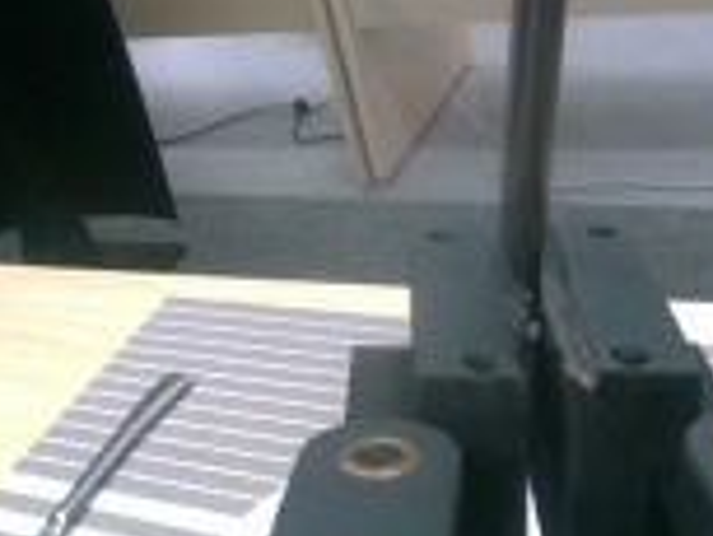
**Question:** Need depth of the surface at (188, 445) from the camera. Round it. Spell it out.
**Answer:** fifty-three centimetres

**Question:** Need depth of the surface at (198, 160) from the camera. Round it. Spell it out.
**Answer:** two hundred twenty-six centimetres

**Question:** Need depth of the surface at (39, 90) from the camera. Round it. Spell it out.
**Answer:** one hundred sixty-eight centimetres

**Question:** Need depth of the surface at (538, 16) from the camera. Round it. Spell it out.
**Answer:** nine centimetres

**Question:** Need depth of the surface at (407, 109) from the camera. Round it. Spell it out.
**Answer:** two hundred five centimetres

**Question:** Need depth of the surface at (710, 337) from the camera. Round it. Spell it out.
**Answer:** fifty centimetres

